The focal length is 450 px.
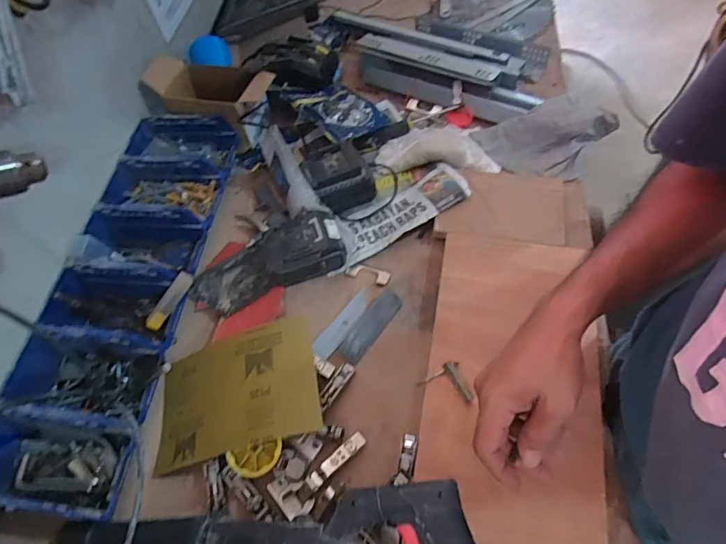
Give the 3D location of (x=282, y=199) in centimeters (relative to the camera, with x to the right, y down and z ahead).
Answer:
(-13.1, -11.6, 71.8)

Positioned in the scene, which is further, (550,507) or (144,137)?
(144,137)

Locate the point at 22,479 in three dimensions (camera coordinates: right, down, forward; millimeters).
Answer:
(-399, 243, 509)

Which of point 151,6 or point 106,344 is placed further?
point 151,6

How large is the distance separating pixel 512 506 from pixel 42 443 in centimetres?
54.8

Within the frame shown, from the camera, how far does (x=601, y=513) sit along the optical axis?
45.0 centimetres

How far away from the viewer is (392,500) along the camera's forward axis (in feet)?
1.263

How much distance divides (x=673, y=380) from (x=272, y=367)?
14.88 inches

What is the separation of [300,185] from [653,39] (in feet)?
6.658

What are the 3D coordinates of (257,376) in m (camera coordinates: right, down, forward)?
(-0.124, 0.122, 0.519)

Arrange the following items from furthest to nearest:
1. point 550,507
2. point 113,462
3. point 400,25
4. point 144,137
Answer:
point 400,25
point 144,137
point 113,462
point 550,507

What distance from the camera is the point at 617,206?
156.3 centimetres

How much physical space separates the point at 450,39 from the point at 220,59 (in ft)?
1.479

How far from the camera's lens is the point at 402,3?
3.110ft

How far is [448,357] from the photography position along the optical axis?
21.39 inches

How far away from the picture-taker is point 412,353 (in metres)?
0.595

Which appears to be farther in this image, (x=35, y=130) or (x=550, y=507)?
(x=35, y=130)

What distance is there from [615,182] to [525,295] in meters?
1.243

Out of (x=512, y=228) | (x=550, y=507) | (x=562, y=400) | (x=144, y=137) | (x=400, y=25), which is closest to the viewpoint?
(x=562, y=400)

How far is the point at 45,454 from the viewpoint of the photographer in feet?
1.731

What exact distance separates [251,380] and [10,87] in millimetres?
369

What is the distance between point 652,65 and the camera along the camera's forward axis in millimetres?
1891

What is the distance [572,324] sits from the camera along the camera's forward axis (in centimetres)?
38.1
